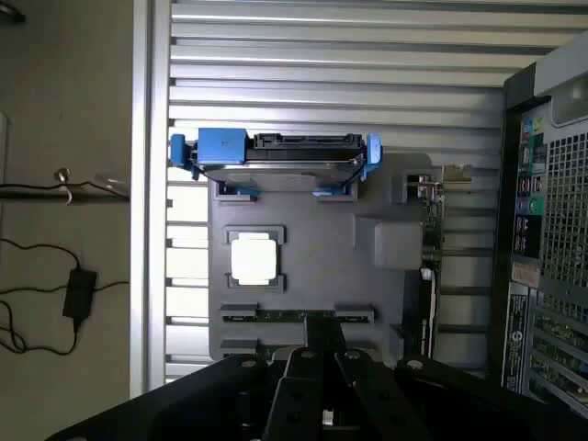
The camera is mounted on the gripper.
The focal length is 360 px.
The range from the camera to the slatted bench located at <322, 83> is 358 millimetres.
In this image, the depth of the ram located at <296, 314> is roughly 353 millimetres.
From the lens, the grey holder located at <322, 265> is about 351 millimetres away.
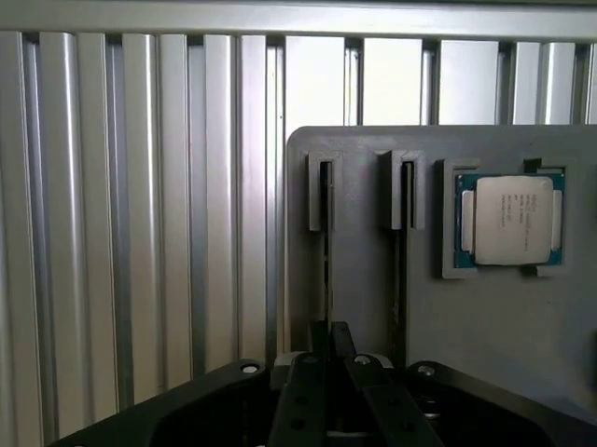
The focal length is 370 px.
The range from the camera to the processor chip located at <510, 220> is 168 millimetres.
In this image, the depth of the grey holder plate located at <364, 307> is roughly 183 millimetres.
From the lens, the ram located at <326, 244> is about 175 millimetres away.
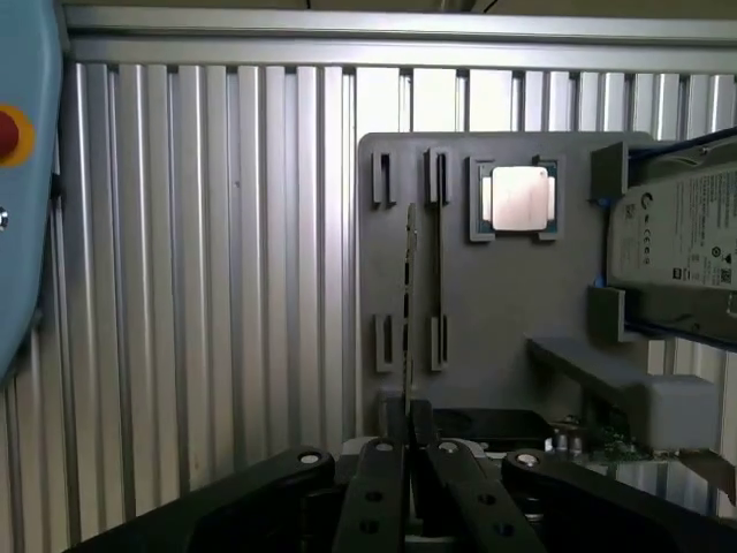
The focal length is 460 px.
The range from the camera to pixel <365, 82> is 310 millimetres.
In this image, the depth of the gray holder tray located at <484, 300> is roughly 313 millimetres.
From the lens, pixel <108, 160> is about 306 millimetres away.
